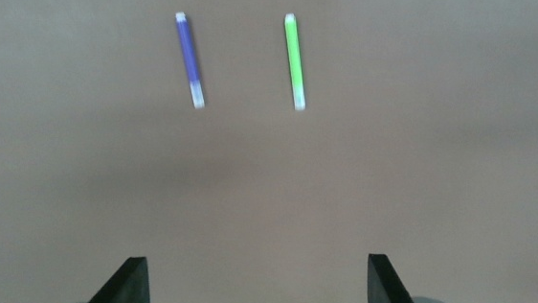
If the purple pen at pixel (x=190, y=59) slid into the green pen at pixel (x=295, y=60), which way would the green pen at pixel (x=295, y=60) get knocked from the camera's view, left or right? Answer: right
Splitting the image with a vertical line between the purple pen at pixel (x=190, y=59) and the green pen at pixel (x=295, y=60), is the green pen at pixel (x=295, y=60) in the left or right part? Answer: right
